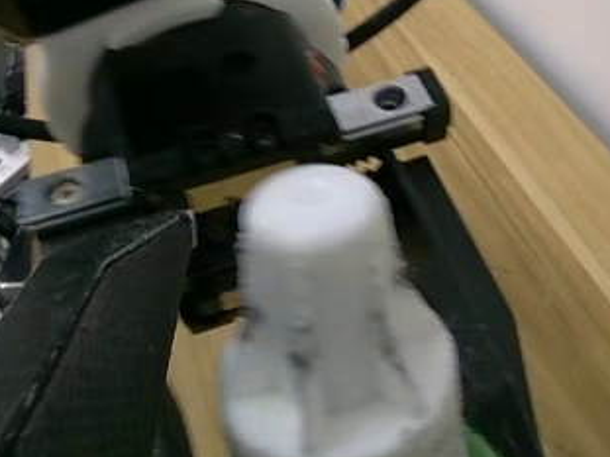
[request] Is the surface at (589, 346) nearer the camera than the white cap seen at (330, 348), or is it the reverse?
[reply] white cap seen at (330, 348)
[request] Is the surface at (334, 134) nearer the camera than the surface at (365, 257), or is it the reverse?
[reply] surface at (365, 257)
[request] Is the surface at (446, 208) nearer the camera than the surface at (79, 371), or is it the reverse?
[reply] surface at (79, 371)
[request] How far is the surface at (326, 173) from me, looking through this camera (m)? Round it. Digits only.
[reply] 0.08
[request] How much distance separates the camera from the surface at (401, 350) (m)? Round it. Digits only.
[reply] 0.08
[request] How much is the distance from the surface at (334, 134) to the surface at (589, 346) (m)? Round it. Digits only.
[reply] 0.22
